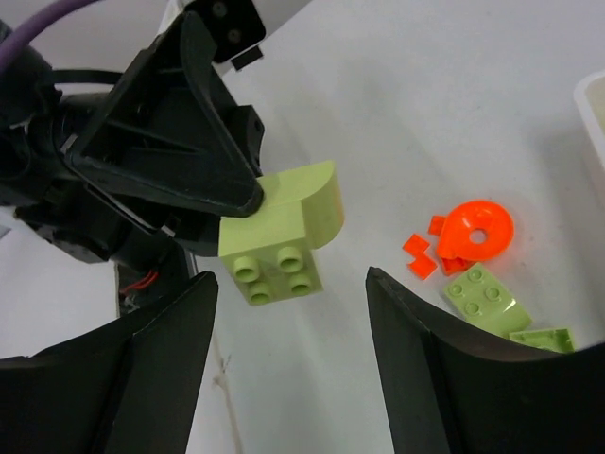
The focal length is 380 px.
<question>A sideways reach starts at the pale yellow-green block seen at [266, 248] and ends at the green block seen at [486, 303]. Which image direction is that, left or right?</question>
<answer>right</answer>
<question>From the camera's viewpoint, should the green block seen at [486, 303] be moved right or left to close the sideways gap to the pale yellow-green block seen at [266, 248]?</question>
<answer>left</answer>
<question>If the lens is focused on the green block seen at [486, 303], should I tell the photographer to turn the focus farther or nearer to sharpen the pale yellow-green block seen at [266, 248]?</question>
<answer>nearer</answer>
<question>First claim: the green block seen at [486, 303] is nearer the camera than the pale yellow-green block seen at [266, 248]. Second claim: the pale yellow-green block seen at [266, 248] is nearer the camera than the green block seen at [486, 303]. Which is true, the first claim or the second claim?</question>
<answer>the second claim</answer>
